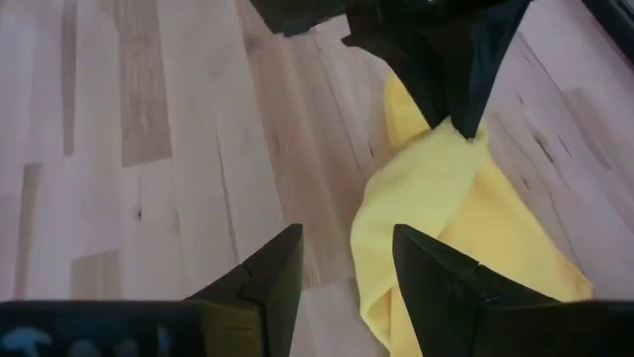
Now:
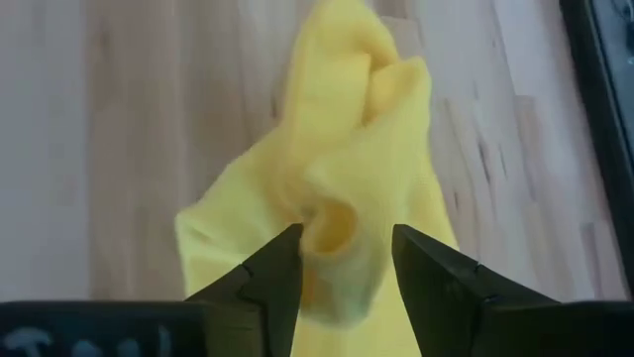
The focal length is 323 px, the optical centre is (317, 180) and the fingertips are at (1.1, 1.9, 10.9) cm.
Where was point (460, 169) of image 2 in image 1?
[521, 159]
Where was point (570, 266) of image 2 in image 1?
out of view
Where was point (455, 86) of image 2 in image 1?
[500, 101]
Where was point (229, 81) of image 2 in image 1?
[344, 148]
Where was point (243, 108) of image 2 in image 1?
[355, 161]
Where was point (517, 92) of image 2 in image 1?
[562, 89]
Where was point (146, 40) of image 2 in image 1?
[294, 133]
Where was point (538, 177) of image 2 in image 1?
[606, 148]
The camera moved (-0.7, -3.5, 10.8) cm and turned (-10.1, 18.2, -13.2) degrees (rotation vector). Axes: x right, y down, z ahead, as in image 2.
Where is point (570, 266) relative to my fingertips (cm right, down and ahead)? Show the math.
Match in image 1: out of view, so can't triangulate
Estimated depth ≈ 26.2 cm
Right of the camera ≈ 20.8 cm
Down from the camera ≈ 7.1 cm
From the fingertips = (right, down, depth) - fingertips = (20.8, 7.1, 26.2) - (1.1, 1.9, 10.9) = (19.7, 5.2, 15.3) cm
Between the fingers? no
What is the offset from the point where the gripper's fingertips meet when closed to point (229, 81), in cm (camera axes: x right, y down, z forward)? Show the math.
Match in image 1: (344, 148)
Lens distortion: small
Without the rotation = (344, 148) rotated by (10.1, -18.2, 13.2) degrees = (254, 83)
Shift in x = 254 - 229 = 25 px
Pixels from centre = 254 - 317 = -63 px
Depth = (focal length × move right - pixels from centre × move ahead) / shift = (323 × (-0.7) - (-63) × 10.8) / 25 = (-226.1 - (-680.4)) / 25 = 454.3 / 25 = 18.2 cm
Right of the camera = (x - centre x) × depth / focal length = (229 - 317) × 18.2 / 323 = -5.0 cm
Down from the camera = (y - centre y) × depth / focal length = (81 - 180) × 18.2 / 323 = -5.6 cm
From the fingertips = (right, down, depth) - fingertips = (-5.0, -5.6, 18.2) - (1.1, 1.9, 10.9) = (-6.1, -7.5, 7.3) cm
Between the fingers? no
